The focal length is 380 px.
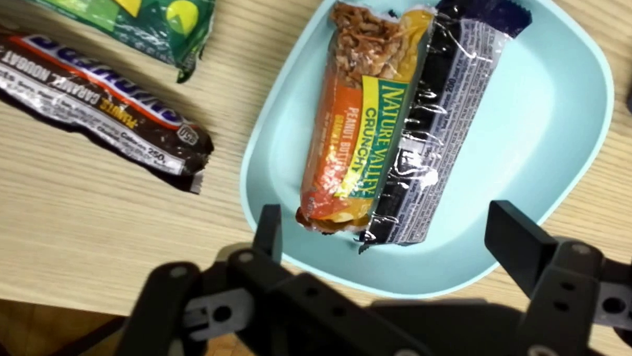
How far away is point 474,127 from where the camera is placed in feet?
0.772

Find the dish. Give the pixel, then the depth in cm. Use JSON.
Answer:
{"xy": [539, 111], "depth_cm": 23.4}

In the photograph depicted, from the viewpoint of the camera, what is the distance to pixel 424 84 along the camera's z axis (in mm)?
191

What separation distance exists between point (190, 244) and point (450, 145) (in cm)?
17.3

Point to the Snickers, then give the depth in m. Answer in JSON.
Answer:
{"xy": [90, 105], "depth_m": 0.182}

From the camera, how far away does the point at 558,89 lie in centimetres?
22.4

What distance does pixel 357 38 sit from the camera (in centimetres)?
17.7

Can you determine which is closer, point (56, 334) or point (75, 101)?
point (75, 101)

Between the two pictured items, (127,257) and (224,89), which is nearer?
(224,89)

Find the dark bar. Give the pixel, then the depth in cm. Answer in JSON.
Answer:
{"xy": [440, 127], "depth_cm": 20.0}

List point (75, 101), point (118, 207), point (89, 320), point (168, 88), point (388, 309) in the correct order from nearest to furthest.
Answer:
point (388, 309), point (75, 101), point (168, 88), point (118, 207), point (89, 320)

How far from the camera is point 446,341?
0.081 m

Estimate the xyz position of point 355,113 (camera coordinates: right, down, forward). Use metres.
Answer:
(0.019, -0.032, 0.188)

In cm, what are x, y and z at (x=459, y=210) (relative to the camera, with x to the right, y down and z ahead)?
(10.0, 2.3, 26.7)

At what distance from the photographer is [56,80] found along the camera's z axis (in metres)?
0.171

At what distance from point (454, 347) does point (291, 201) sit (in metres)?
0.170

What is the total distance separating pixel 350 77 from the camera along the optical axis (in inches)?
7.13

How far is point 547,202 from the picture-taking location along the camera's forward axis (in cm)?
23.7

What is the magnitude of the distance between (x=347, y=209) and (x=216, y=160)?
0.270ft

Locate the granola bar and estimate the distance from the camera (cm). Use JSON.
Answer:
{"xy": [364, 131], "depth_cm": 19.3}

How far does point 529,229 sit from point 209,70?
0.164m
